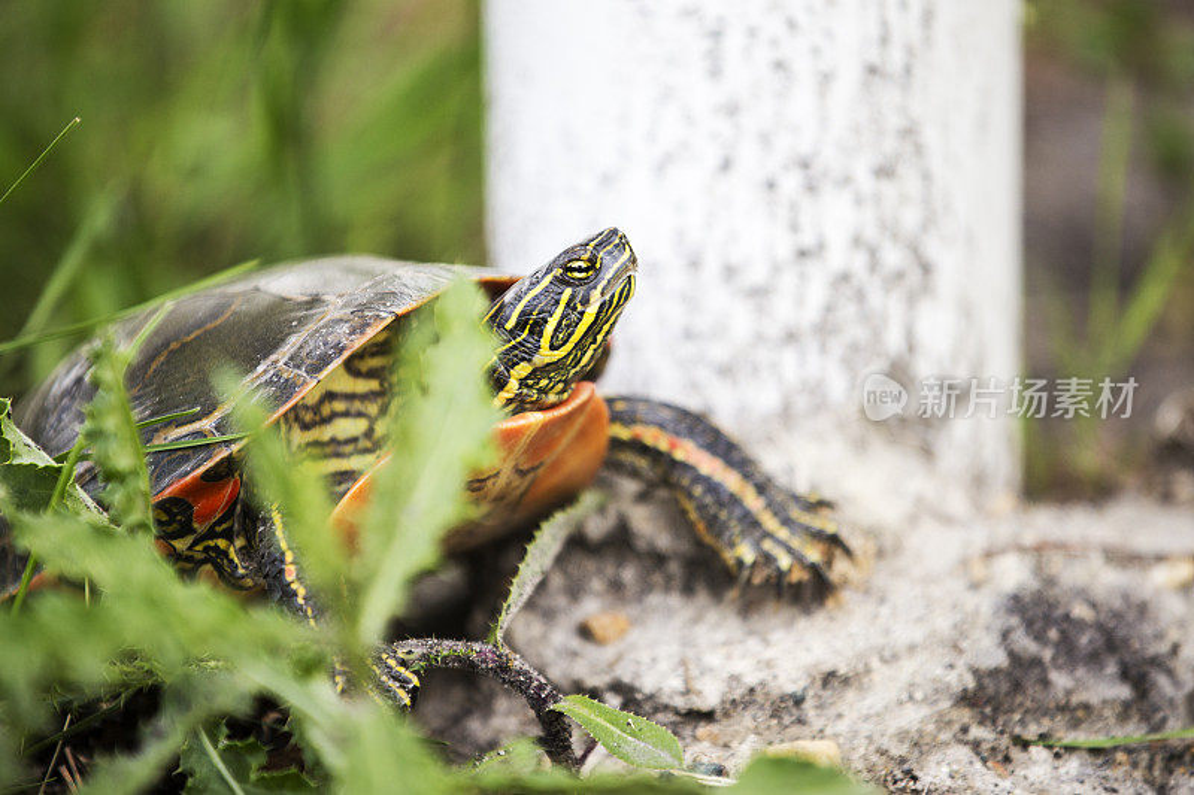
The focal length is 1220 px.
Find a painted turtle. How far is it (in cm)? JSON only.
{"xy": [347, 401], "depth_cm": 26.4}
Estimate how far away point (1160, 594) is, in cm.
27.7
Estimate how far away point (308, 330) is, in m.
0.250
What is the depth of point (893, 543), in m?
0.299
